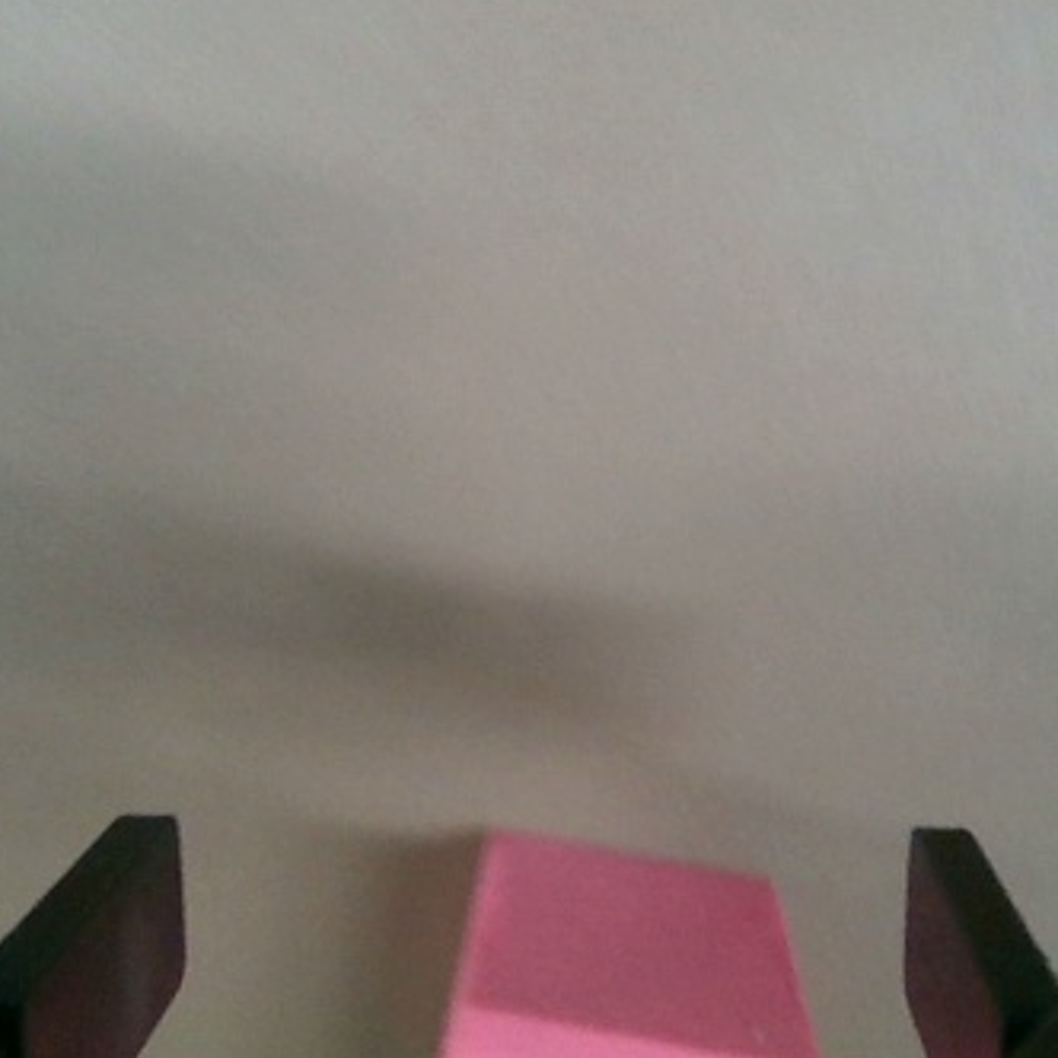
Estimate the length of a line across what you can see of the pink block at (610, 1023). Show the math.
True span: about 6.1 cm
Endpoints: (449, 1000), (818, 1054)
Span in pixels = sqrt((818 - 449)^2 + (1054 - 1000)^2) = 373 px
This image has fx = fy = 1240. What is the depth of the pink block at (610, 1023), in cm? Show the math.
Depth = focal length * true span / span in pixels = 1240 * 6.1 / 373 = 20.3 cm
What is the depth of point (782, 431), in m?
0.238
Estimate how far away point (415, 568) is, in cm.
24.1
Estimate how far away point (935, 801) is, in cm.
25.2
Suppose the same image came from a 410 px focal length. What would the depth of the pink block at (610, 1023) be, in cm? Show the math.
Depth = focal length * true span / span in pixels = 410 * 6.1 / 373 = 6.7 cm
